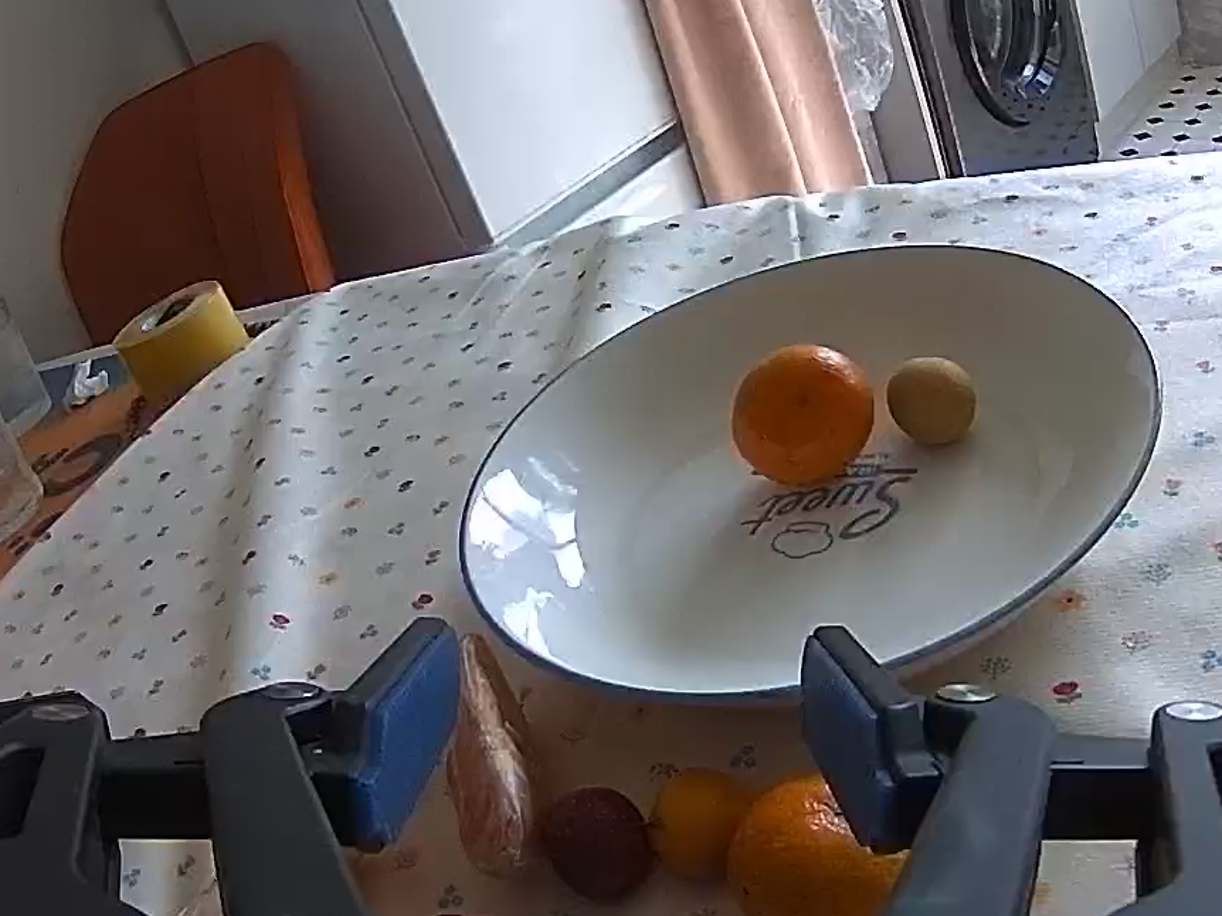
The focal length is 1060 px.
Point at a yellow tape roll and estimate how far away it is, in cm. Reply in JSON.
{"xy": [187, 333], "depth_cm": 60.6}
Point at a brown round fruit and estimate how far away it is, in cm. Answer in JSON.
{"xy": [590, 833], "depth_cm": 22.1}
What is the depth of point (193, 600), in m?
0.404
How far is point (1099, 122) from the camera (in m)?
2.066
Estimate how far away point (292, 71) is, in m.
1.189
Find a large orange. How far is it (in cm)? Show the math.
Position in the image: (803, 417)
Opposite edges: (754, 470), (848, 358)
Span in the image = √((848 - 754)² + (470 - 358)²) = 146 px
Real span ≈ 4.5 cm
Depth = focal length × real span / span in the image = 1060 × 4.5 / 146 = 32.7 cm
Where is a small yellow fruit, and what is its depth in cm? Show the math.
Position in the image: (929, 397)
Opposite edges: (886, 401), (976, 401)
Span in the image = 976 - 886 = 90 px
Real span ≈ 2.8 cm
Depth = focal length × real span / span in the image = 1060 × 2.8 / 90 = 33.0 cm
